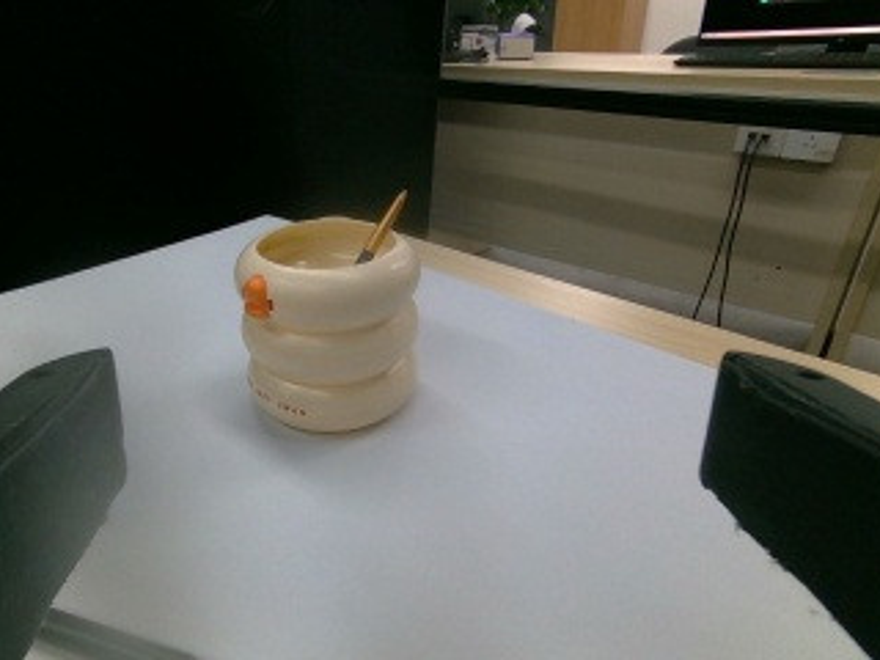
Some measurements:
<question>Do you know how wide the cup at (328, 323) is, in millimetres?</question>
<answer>From the image, the width of the cup at (328, 323) is estimated at 95 millimetres.</answer>
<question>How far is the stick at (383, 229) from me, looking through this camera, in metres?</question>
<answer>In this image, the depth of the stick at (383, 229) is roughly 0.34 metres.</answer>
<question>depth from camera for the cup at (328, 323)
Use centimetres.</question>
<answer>Along the camera's viewing axis, the cup at (328, 323) is 30 centimetres out.</answer>
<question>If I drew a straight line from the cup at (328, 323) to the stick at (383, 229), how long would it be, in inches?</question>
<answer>The vector from the cup at (328, 323) to the stick at (383, 229) has a length of 3 inches.</answer>
